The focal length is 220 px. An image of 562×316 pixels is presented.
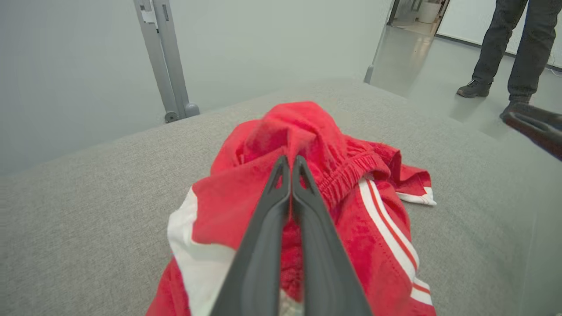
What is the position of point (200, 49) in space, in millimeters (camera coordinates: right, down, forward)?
(-225, -285, 596)

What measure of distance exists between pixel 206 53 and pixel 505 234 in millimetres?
721

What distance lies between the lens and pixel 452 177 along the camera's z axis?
310mm

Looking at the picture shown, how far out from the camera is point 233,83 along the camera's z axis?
2.357 feet

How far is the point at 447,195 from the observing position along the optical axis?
0.28 m

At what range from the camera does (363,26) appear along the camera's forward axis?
3.096 feet

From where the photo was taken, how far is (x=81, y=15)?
1.323 feet

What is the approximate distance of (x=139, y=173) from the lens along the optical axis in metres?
0.25

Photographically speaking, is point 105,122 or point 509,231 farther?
point 105,122

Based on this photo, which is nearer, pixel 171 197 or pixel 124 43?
pixel 171 197

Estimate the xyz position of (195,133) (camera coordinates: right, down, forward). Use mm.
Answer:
(-131, -27, 331)

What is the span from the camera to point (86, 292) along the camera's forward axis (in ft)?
0.51

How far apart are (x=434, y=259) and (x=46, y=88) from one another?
0.73 meters

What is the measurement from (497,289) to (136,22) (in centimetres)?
74.5

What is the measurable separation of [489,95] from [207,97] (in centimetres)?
177.5

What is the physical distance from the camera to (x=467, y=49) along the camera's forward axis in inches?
91.39

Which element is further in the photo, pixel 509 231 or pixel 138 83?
pixel 138 83

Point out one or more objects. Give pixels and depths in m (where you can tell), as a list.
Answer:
- elastic waistband [351, 175]: 0.146 m
- red fabric [289, 131]
